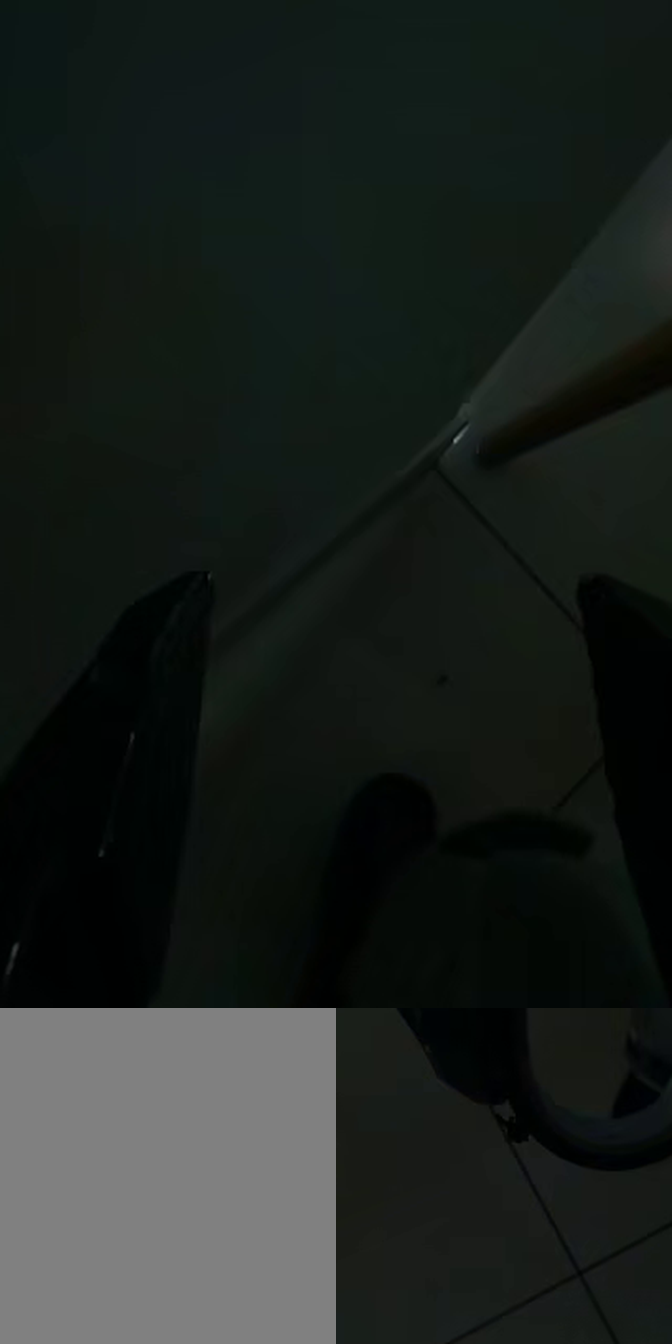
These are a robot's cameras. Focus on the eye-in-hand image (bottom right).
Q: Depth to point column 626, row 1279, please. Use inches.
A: 27 inches
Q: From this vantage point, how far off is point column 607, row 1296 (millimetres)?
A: 686 millimetres
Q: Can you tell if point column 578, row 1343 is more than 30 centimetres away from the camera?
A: yes
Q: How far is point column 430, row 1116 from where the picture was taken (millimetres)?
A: 704 millimetres
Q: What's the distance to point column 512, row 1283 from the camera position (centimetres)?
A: 70 centimetres
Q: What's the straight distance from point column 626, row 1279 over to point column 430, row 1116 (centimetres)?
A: 26 centimetres
